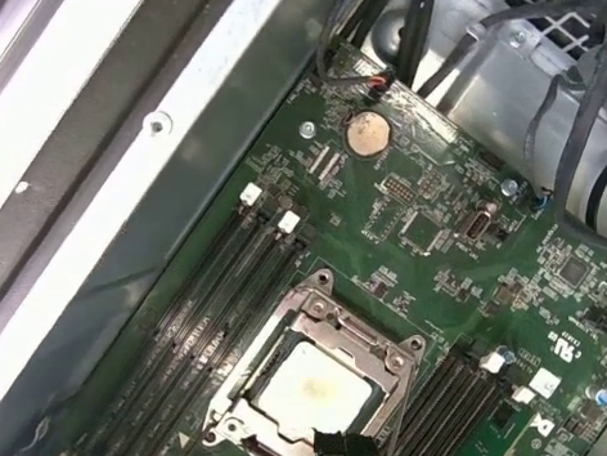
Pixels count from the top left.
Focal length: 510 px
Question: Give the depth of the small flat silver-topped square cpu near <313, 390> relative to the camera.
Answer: 238 millimeters.

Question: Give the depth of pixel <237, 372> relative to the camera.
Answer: 243 millimeters.

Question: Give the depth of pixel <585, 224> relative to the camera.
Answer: 254 millimeters.

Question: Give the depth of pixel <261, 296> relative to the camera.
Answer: 242 millimeters.

